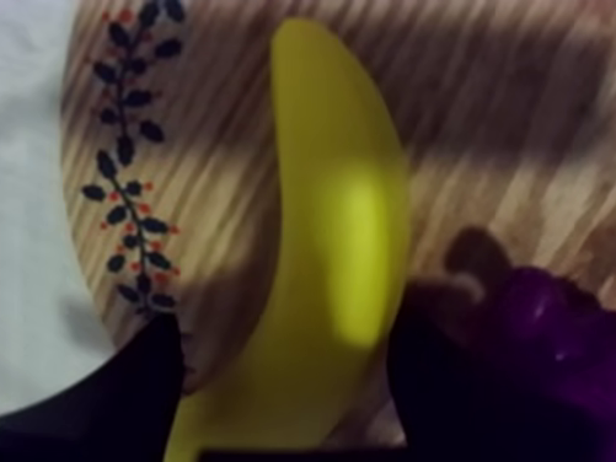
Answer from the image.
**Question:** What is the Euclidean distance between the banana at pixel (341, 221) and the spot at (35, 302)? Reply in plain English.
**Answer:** A string stretched from the banana at pixel (341, 221) to the spot at (35, 302) would measure 5.2in.

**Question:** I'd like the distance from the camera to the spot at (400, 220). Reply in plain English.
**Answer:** The spot at (400, 220) has a depth from the camera of 4.3in.

